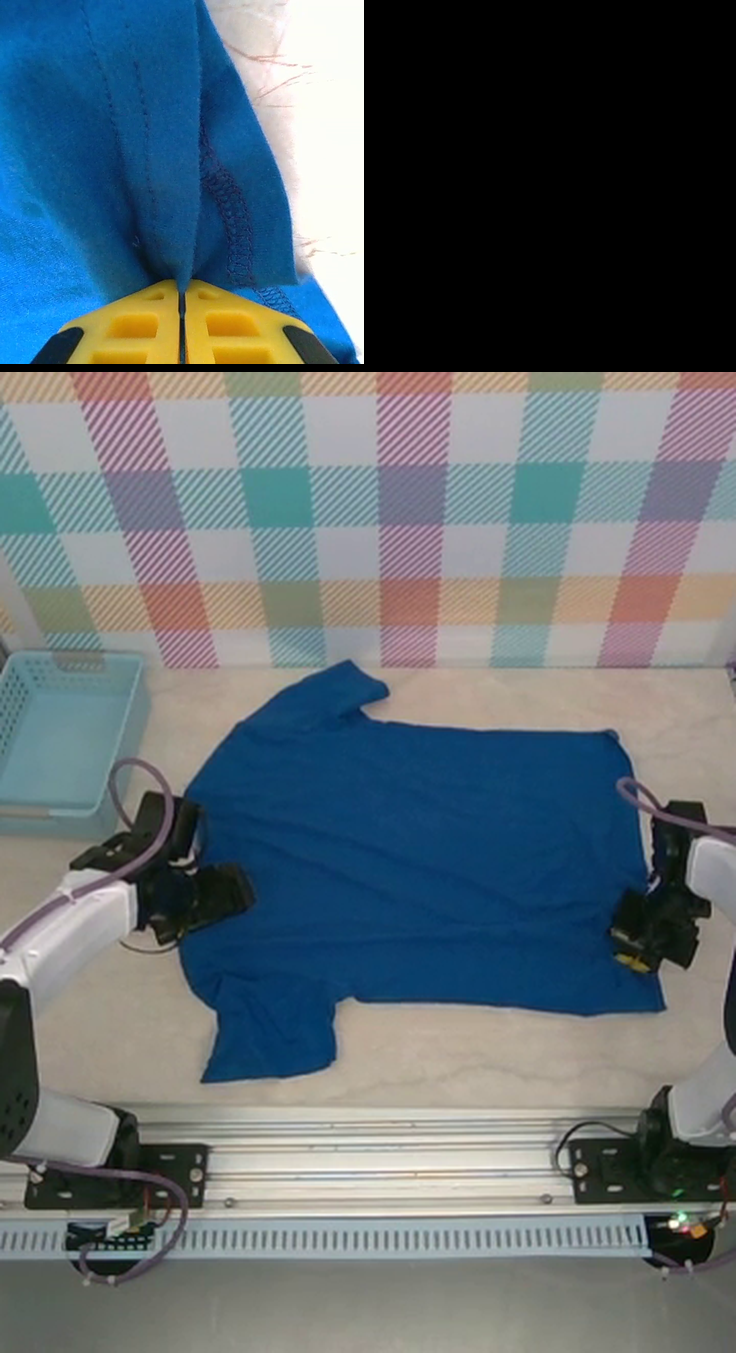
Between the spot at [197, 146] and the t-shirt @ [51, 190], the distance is four centimetres.
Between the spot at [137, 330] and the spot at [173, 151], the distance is four centimetres.
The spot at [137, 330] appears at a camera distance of seven centimetres.
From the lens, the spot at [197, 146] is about seven centimetres away.
